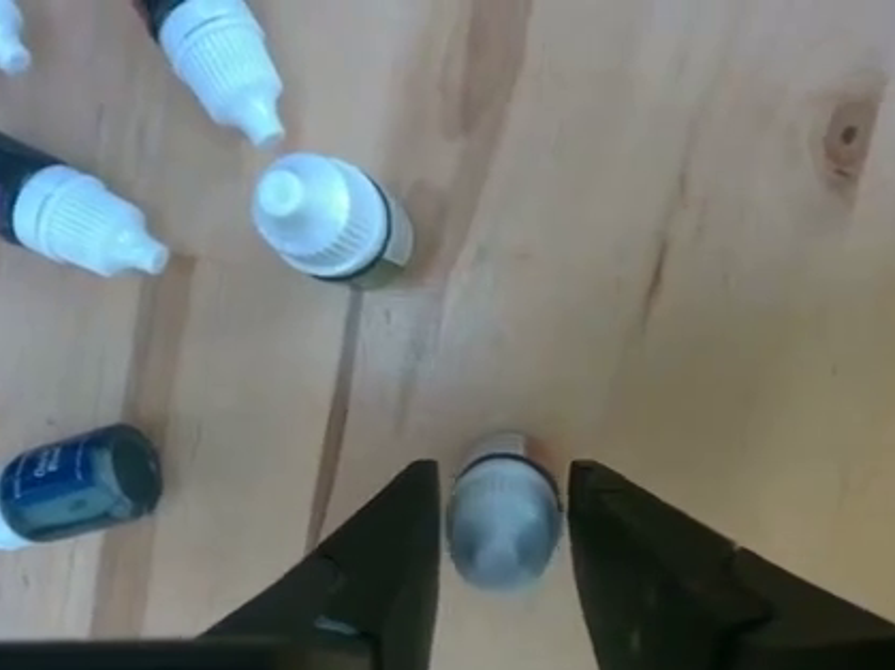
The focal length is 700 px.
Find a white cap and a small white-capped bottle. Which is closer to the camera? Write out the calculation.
White cap: pixel (77, 222), depth ≈ 12.6 cm
Small white-capped bottle: pixel (334, 225), depth ≈ 9.5 cm
Comparison: 9.5 < 12.6
Closer: small white-capped bottle
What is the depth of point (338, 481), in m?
0.14
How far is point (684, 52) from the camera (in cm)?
12.6
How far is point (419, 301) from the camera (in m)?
0.13
